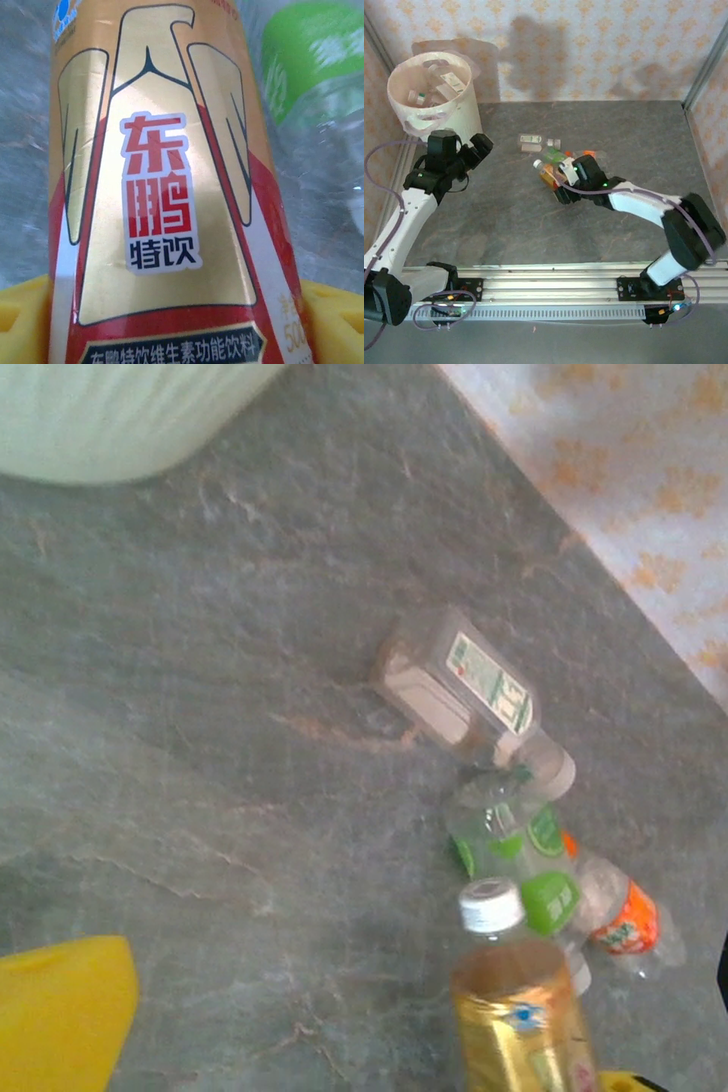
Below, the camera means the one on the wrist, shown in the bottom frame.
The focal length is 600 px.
Which way must you shift to be aligned with the orange label at (625, 917): left or right? Reply in plain English.
From what I can see, right.
From the wrist camera view, how far is the green-and-white label at (491, 685) from the fingertips? Reply in plain English.
Distance is 28 cm.
can u tell if the green label at (523, 855) is left or right of gripper
Reply in plain English.
Right!
Along the approach axis, how far is the green label at (523, 855) ahead of the jaws? Reply in plain English.
The green label at (523, 855) is 23 cm ahead.
Along the gripper's pointing direction, how far is the fingertip plane from the orange label at (625, 917)? Reply in plain English.
About 27 cm.
